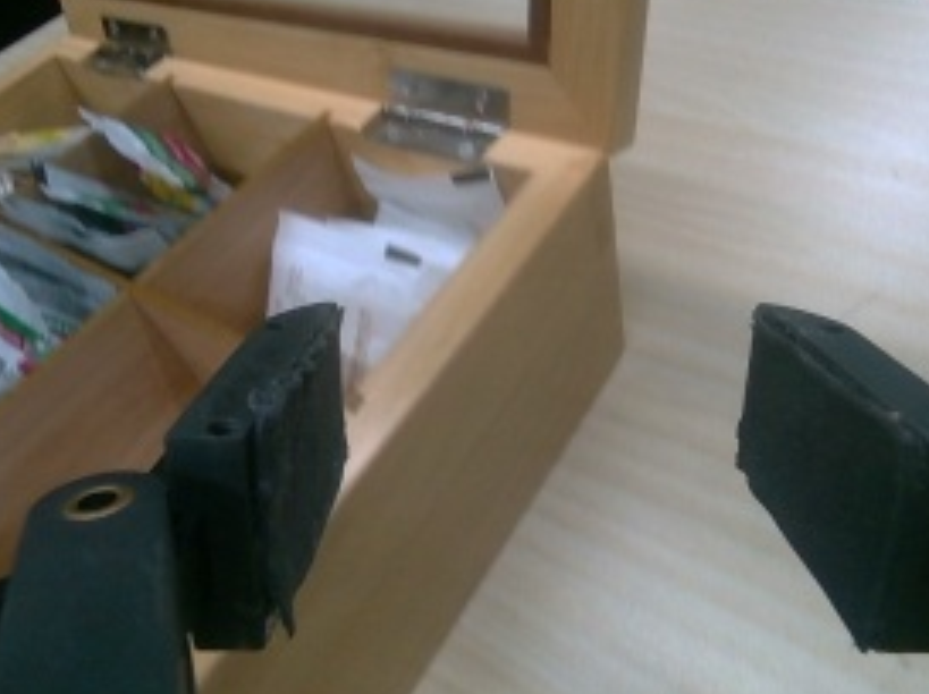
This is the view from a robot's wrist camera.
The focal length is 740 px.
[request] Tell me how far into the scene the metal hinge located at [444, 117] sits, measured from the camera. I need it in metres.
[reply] The distance between the lens and the metal hinge located at [444, 117] is 0.189 meters.
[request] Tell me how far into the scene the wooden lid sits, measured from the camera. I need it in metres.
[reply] The distance between the lens and the wooden lid is 0.210 meters.
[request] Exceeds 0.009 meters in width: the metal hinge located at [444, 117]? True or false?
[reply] true
